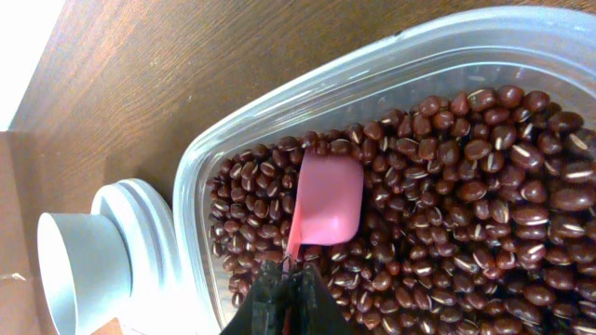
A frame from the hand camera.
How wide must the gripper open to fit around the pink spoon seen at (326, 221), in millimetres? about 24 millimetres
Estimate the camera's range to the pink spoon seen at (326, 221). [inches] about 4.3 inches
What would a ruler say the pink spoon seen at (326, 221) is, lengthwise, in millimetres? about 34 millimetres
